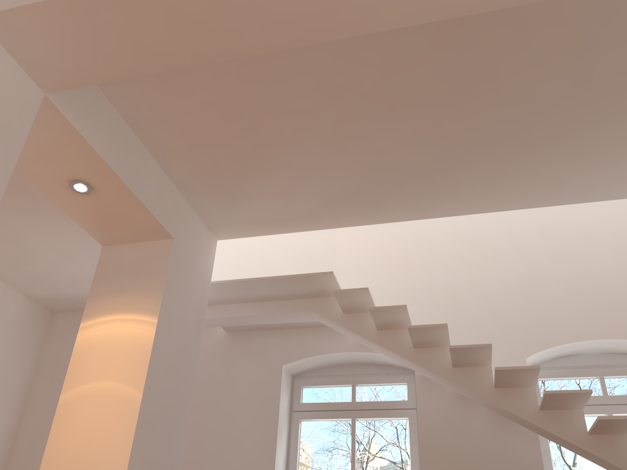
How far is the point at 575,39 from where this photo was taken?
9.96 feet

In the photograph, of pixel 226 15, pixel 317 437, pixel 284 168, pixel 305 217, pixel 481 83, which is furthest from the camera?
pixel 317 437

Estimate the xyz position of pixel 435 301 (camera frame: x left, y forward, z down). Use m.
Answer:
(-1.20, 5.51, 0.65)

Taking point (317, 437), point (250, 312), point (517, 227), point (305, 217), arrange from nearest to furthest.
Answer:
1. point (305, 217)
2. point (250, 312)
3. point (517, 227)
4. point (317, 437)

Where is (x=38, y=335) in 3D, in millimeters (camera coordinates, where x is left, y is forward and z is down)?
(3167, 6393, 1152)

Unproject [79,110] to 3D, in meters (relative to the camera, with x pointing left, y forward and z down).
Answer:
(1.38, 3.28, -0.74)

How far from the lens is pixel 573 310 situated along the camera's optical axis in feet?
16.8

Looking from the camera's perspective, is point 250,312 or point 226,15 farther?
point 250,312

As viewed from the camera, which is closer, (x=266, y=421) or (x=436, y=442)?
(x=436, y=442)

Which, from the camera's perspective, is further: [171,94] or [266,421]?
[266,421]

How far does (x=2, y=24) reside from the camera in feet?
8.62

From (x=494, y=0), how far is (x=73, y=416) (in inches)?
137

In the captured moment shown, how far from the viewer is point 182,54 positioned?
273 cm

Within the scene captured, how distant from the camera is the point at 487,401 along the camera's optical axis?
428cm

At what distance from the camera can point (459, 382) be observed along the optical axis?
4381 mm

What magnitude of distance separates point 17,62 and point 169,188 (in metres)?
1.59

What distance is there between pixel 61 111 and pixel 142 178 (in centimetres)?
85

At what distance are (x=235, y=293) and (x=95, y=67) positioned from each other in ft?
8.81

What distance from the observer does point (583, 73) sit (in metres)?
3.23

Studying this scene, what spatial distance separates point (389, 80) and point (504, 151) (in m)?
1.05

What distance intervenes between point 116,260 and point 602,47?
3.56m

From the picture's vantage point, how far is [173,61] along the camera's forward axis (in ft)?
9.11

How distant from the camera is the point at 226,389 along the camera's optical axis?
18.3 feet
